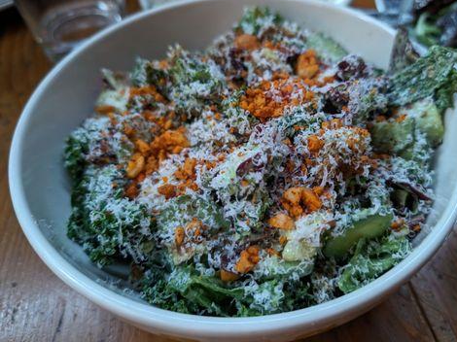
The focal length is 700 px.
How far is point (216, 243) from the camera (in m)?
0.315
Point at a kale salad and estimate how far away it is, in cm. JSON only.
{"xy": [260, 168], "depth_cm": 31.2}
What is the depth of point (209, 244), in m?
0.314
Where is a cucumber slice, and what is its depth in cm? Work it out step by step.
Pixel: (358, 233)
Opposite edges: (324, 254), (391, 213)
Apparent size = √((391 - 324)² + (254 - 213)²) = 79 px
Physical size ≈ 3.5 cm
Distance from the camera = focal length · physical size / apparent size = 700 · 3.5 / 79 = 31.0 cm
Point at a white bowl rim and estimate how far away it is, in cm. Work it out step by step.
Pixel: (223, 323)
Opposite edges: (13, 202), (448, 233)
Apparent size = √((448 - 13)² + (233 - 202)²) = 436 px
Physical size ≈ 17.8 cm
Distance from the camera = focal length · physical size / apparent size = 700 · 17.8 / 436 = 28.6 cm
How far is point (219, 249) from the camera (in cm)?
31.4
